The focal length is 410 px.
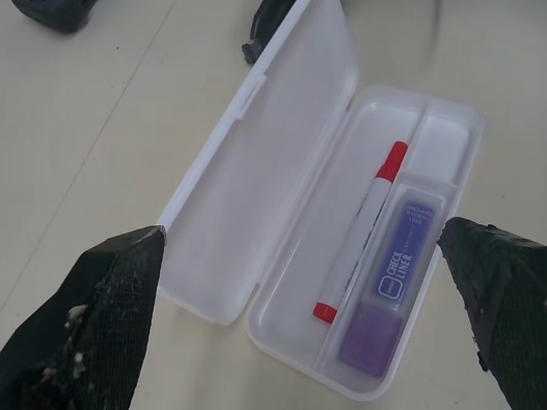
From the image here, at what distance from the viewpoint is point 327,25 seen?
0.823 ft

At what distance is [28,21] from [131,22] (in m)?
0.149

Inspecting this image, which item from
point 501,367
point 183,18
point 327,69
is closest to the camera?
point 501,367

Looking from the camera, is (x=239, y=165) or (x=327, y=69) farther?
(x=327, y=69)

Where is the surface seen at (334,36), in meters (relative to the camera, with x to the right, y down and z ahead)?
(0.039, -0.109, 0.265)

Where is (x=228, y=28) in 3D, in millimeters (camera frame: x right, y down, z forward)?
(-42, -167, 389)

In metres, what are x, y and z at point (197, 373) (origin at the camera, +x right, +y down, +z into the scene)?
(-0.047, 0.104, 0.256)

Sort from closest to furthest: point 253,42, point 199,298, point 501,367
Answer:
point 501,367 → point 199,298 → point 253,42

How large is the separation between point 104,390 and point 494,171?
0.902ft

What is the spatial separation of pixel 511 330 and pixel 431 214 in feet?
0.654

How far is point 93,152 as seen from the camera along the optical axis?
359 mm

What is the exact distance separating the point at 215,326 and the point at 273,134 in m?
0.126

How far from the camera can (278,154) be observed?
26.3 cm

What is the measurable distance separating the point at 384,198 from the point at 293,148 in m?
0.069

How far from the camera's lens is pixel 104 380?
66 millimetres

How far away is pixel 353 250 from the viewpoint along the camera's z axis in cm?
26.6

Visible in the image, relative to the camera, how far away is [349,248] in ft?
0.875

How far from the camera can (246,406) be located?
0.797 ft

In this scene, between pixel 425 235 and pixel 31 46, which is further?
pixel 31 46

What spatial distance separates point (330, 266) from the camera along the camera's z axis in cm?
26.4

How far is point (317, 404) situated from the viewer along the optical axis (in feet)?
0.772

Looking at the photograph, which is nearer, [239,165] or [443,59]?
[239,165]

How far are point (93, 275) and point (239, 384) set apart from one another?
202 millimetres
